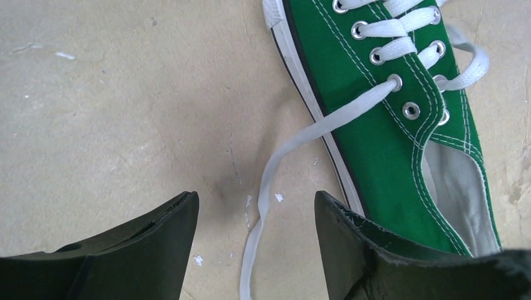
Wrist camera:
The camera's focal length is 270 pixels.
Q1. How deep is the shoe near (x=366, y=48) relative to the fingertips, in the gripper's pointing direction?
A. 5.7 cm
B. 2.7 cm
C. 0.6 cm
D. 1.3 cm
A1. A

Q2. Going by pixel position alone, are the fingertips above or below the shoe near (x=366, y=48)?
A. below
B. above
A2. A

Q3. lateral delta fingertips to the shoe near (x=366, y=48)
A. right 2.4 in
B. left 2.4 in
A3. A

